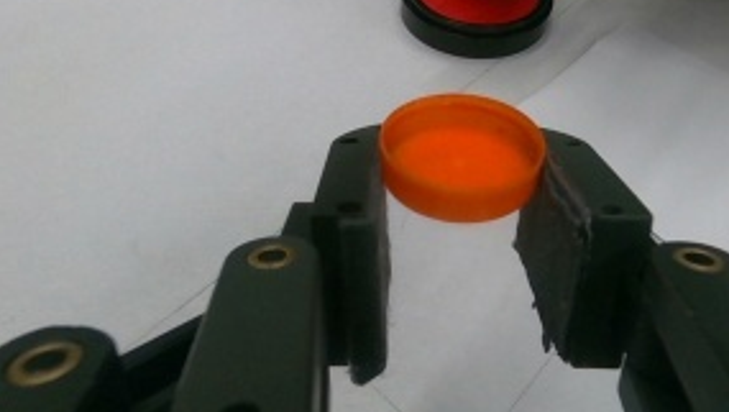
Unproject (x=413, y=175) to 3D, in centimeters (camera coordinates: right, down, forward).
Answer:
(0.9, -0.6, 10.2)

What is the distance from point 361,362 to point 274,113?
150mm

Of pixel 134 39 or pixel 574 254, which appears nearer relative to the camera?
pixel 574 254

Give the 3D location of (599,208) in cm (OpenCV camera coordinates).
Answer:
(3.6, 0.0, 8.3)

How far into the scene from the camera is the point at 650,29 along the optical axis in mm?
252

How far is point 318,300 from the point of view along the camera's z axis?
0.236ft

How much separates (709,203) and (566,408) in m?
0.098

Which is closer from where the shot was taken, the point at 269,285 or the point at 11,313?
the point at 269,285

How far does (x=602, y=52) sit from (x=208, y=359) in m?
0.234

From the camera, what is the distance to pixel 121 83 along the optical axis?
234 millimetres

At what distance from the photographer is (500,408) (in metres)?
0.149

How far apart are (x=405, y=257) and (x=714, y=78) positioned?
16.5cm

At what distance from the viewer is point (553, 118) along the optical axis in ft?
0.712

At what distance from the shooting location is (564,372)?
155 mm

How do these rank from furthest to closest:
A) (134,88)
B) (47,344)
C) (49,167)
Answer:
(134,88)
(49,167)
(47,344)

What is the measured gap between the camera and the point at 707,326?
0.062m

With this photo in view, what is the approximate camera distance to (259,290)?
7.3cm

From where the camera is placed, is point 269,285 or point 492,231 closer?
point 269,285

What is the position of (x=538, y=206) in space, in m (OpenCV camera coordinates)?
(0.033, 0.000, 0.103)

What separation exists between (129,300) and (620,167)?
174 millimetres

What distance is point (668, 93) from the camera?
0.225 m

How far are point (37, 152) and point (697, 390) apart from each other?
0.725 feet

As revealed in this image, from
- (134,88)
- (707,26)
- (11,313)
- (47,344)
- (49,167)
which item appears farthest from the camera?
(707,26)
